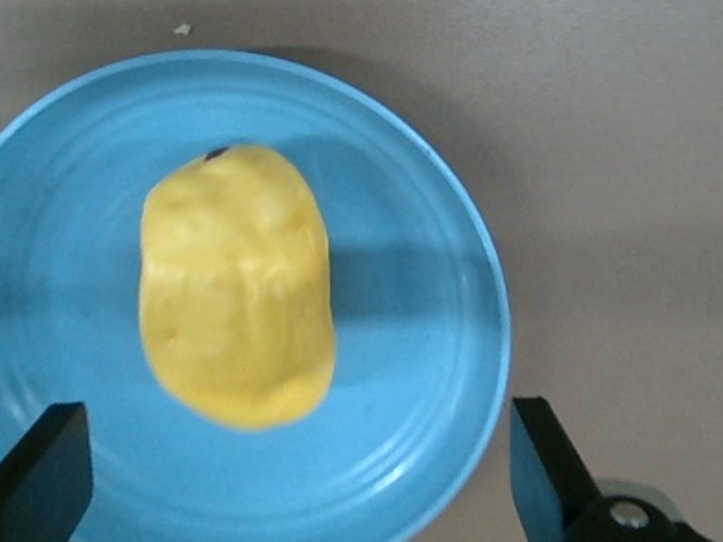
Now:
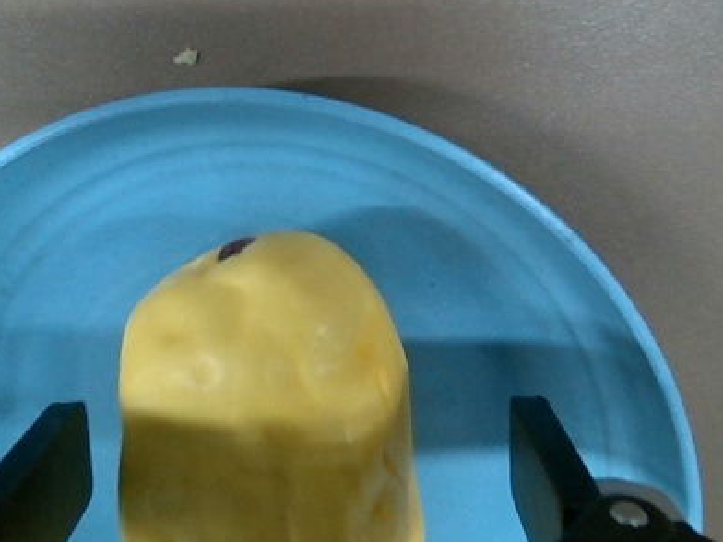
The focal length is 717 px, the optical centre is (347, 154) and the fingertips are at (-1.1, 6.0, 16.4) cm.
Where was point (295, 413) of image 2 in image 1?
[253, 249]
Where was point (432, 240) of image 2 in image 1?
[347, 158]
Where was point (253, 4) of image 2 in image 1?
out of view
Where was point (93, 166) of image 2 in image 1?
[114, 103]
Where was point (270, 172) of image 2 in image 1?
[239, 109]
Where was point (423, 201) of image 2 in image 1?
[342, 131]
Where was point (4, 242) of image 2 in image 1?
[50, 156]
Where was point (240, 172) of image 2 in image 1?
[218, 109]
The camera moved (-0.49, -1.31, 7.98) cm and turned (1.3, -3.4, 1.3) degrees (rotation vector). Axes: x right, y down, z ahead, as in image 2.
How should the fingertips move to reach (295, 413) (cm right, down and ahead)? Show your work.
Match in image 1: (253, 249)
Lens distortion: small
Corrected for the turn = (253, 249) rotated by (-1.3, 3.4, -1.3) degrees = (298, 267)
Shift in y = 267 - 413 = -146 px
Pixels from centre = 267 - 154 = 113 px
Depth = (focal length * move down - pixels from centre * move ahead) / shift = (717 * (-1.31) - 113 * 7.98) / (-146) = (-939.27 - 901.74) / (-146) = -1841.01 / (-146) = 12.6 cm
Right of the camera = (x - centre x) * depth / focal length = (295 - 347) * 12.6 / 717 = -0.9 cm
Down from the camera = (y - centre y) * depth / focal length = (413 - 154) * 12.6 / 717 = 4.6 cm
Offset = (right, down, depth) - fingertips = (-0.9, 4.6, 12.6) - (-1.1, 6.0, 16.4) = (0.2, -1.4, -3.8) cm
Between the fingers? no
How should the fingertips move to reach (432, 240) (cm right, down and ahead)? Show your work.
Match in image 1: (347, 158)
Lens distortion: small
Corrected for the turn = (347, 158) rotated by (-1.3, 3.4, -1.3) degrees = (390, 174)
Shift in y = 174 - 240 = -66 px
Pixels from centre = 174 - 154 = 20 px
Depth = (focal length * move down - pixels from centre * move ahead) / shift = (717 * (-1.31) - 20 * 7.98) / (-66) = (-939.27 - 159.6) / (-66) = -1098.87 / (-66) = 16.6 cm
Right of the camera = (x - centre x) * depth / focal length = (432 - 347) * 16.6 / 717 = 2.0 cm
Down from the camera = (y - centre y) * depth / focal length = (240 - 154) * 16.6 / 717 = 2.0 cm
Offset = (right, down, depth) - fingertips = (2.0, 2.0, 16.6) - (-1.1, 6.0, 16.4) = (3.1, -4.0, 0.2) cm
Between the fingers? no
